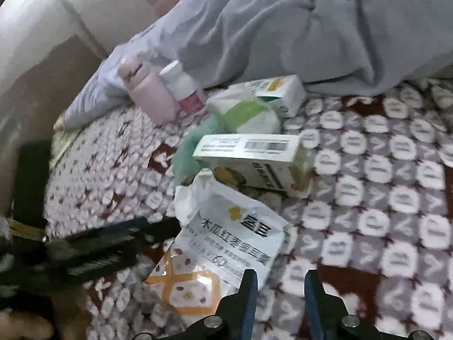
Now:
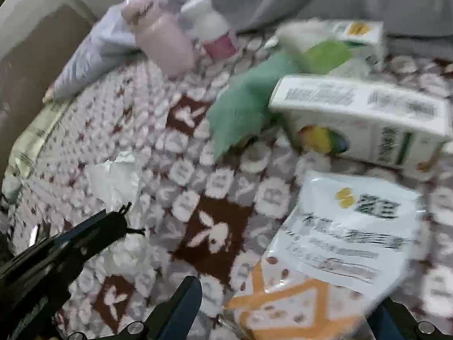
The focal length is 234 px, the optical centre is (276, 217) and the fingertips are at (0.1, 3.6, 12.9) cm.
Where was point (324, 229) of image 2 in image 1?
[215, 232]
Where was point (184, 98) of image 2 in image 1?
[163, 144]
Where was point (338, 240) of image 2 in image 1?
[225, 243]
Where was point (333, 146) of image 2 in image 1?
[237, 179]
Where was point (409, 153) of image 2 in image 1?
[279, 179]
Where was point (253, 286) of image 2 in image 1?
[165, 268]
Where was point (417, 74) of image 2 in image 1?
[320, 113]
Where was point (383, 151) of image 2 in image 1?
[266, 179]
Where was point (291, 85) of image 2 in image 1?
[205, 141]
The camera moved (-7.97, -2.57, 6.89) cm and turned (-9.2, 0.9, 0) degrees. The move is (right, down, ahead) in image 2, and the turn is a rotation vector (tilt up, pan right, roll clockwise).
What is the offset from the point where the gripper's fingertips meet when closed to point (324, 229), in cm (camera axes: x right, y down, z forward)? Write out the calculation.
Same point in image 1: (215, 232)
Lens distortion: small
Without the rotation = (215, 232) rotated by (9.2, -0.9, 0) degrees = (211, 194)
Parallax in x = 211 − 324 = -113 px
Pixels from centre = 211 − 276 = -65 px
Depth = (focal length × move right − pixels from centre × move ahead) / parallax = (234 × (-7.97) − (-65) × 6.89) / (-113) = (-1864.98 − (-447.85)) / (-113) = -1417.13 / (-113) = 12.5 cm
Right of the camera = (x − centre x) × depth / focal length = (324 − 276) × 12.5 / 234 = 2.6 cm
Down from the camera = (y − centre y) × depth / focal length = (229 − 217) × 12.5 / 234 = 0.6 cm
Offset = (right, down, depth) − fingertips = (2.6, 0.6, 12.5) − (0.1, 3.6, 12.9) = (2.5, -3.0, -0.4) cm
If I closed now, would that point be between the fingertips? no
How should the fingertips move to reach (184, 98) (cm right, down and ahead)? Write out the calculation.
Same point in image 1: (163, 144)
Lens distortion: too large to triangulate
Estimated depth ≈ 24.3 cm
Right of the camera ≈ -11.3 cm
Down from the camera ≈ -14.7 cm
Offset = (right, down, depth) − fingertips = (-11.3, -14.7, 24.3) − (0.1, 3.6, 12.9) = (-11.4, -18.3, 11.4) cm
If I closed now, would that point be between the fingertips? no
